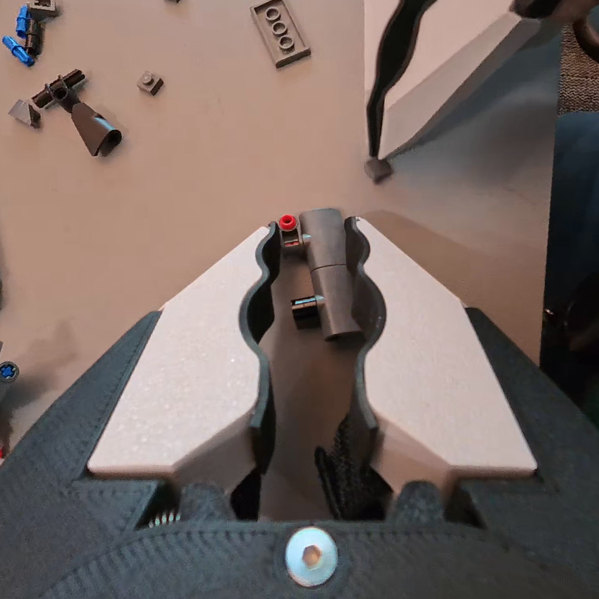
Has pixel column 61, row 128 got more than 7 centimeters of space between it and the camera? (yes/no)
yes
